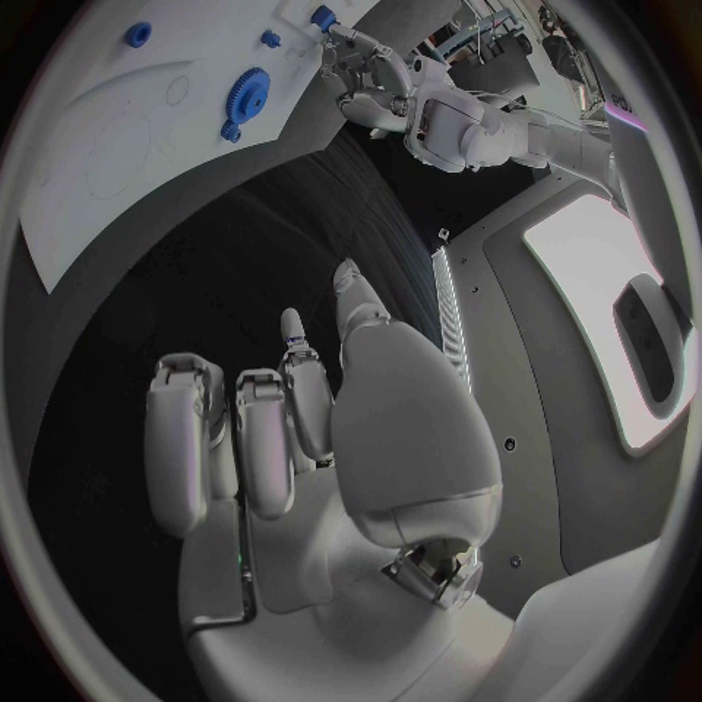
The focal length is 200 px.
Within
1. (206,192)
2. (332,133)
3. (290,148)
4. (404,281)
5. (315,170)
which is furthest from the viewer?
(404,281)

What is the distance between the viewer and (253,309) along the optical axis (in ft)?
1.880

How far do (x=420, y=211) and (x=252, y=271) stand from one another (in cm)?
268.8

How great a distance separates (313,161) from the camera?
104.4 cm

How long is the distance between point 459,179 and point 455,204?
31.5 cm

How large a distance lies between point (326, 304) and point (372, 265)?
0.531 metres

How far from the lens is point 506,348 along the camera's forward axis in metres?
1.319

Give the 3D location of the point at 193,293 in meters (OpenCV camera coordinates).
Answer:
(-0.424, -0.128, 0.445)

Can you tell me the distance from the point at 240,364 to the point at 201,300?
0.619 ft

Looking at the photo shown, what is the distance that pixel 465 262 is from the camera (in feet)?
7.069

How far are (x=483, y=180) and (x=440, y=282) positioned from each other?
1.298m

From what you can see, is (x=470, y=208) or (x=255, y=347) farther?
(x=470, y=208)

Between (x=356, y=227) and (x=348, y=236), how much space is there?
146 mm

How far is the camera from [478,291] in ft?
5.908

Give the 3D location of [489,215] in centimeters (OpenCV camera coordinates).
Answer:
(200.2, -150.7, 207.5)

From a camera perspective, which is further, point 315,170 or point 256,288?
point 315,170

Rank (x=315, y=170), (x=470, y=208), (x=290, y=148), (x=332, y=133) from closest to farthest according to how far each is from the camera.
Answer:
(x=290, y=148) < (x=332, y=133) < (x=315, y=170) < (x=470, y=208)

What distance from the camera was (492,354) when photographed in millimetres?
1414

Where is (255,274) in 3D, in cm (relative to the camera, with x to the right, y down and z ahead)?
(-30.4, -20.6, 60.3)

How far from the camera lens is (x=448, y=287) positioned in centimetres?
221.3

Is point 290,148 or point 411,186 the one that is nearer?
point 290,148

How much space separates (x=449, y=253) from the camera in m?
2.519

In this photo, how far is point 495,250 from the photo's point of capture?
1791 mm
